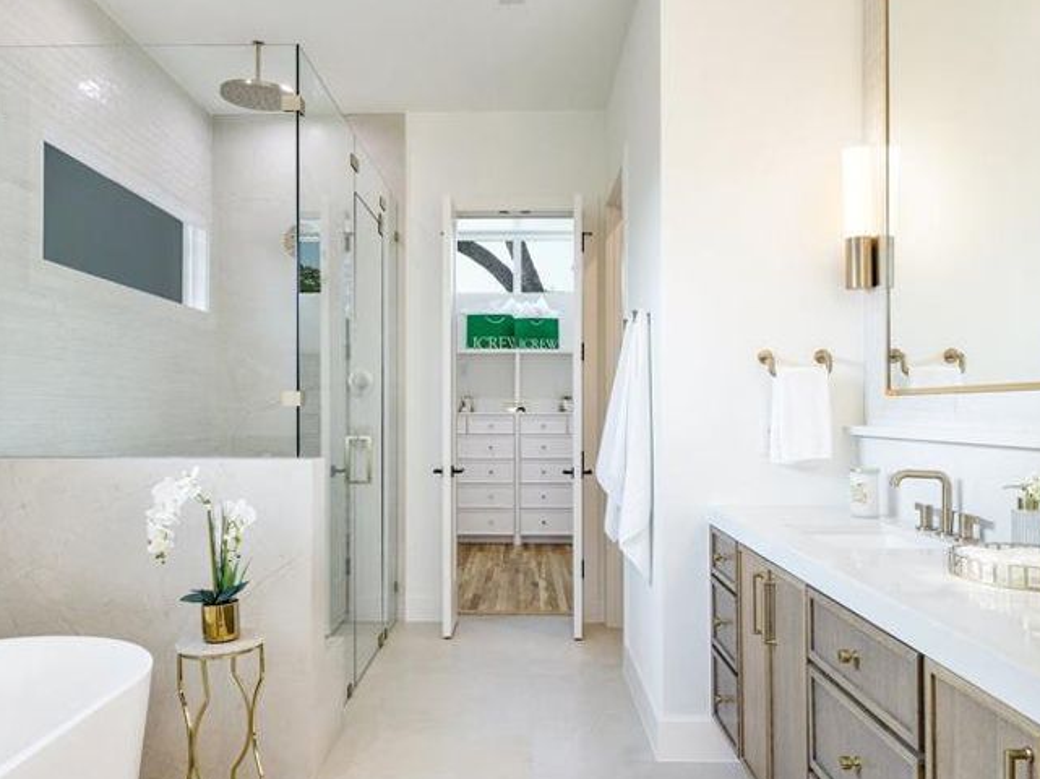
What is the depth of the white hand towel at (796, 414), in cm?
244.5
